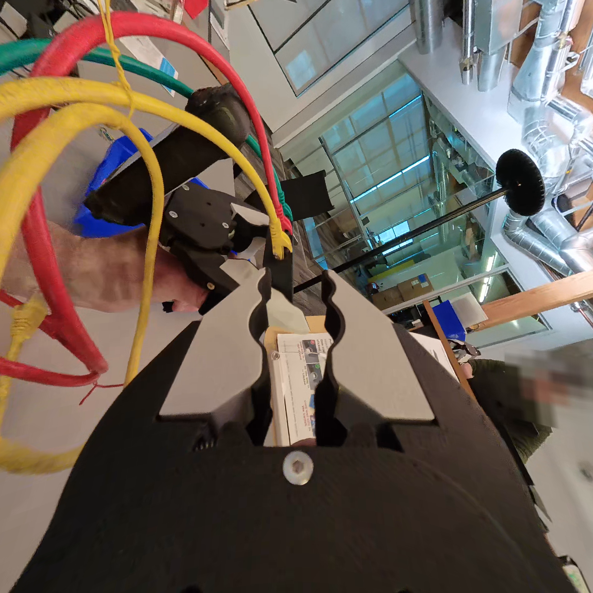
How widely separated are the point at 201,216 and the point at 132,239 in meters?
0.057

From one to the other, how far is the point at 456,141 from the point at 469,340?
10.382 ft

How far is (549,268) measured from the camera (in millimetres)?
3077

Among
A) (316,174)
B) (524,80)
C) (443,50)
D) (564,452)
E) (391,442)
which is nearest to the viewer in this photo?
(391,442)

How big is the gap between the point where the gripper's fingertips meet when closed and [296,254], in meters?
3.361

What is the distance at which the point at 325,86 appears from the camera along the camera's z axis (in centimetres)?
441.4

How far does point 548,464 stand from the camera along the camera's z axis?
299.8cm

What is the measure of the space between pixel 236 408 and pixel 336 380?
29 mm

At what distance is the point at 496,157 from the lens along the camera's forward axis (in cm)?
268.3

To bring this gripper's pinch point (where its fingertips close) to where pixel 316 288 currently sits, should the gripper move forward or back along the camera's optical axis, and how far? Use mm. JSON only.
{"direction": "forward", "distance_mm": 3459}

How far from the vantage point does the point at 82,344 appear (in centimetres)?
10.6

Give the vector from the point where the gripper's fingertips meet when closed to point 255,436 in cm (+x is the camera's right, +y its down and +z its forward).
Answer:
(-5.7, 20.8, 19.0)

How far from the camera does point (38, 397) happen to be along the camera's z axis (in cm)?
27.4

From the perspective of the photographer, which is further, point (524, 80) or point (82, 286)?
point (524, 80)

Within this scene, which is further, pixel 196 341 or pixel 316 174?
pixel 316 174

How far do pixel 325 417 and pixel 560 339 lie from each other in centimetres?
401.6

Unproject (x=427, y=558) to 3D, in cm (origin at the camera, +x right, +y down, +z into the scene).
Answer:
(2.1, 4.1, 3.9)

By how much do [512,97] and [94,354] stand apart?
4025 mm

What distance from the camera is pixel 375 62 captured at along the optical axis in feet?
13.328

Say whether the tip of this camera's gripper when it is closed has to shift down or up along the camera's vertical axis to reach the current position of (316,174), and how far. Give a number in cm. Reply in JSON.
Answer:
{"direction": "up", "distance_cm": 67.2}

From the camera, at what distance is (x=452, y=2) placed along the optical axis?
339.6cm

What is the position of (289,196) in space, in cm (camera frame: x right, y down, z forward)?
(-3.4, -51.6, 128.4)

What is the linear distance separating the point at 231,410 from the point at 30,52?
0.145m

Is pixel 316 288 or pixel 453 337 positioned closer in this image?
pixel 453 337

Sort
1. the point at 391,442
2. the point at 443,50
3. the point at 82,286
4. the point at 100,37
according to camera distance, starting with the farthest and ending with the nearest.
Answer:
1. the point at 443,50
2. the point at 82,286
3. the point at 100,37
4. the point at 391,442

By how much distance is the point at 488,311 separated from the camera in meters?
2.248

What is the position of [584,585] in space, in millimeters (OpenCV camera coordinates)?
(982, 985, 848)
